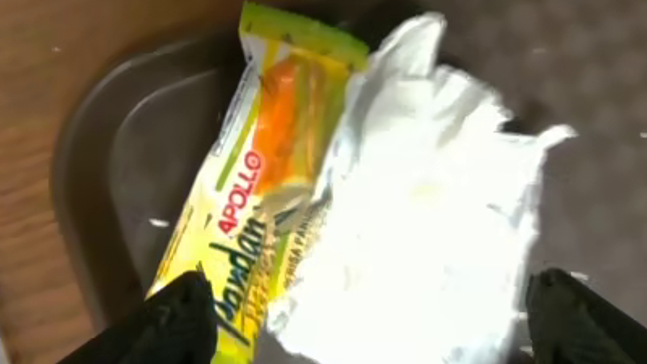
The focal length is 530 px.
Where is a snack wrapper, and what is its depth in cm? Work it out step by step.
Location: (259, 185)
Opposite edges: (197, 181), (306, 217)
Span in pixels = sqrt((306 - 197)^2 + (217 - 181)^2) = 115 px
Actual span: about 4.1 cm
Depth = focal length * actual span / span in pixels = 530 * 4.1 / 115 = 18.9 cm
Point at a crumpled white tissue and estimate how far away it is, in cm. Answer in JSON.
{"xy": [413, 225], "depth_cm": 19.3}
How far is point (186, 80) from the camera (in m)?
0.208
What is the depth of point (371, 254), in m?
0.190
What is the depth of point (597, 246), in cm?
21.2
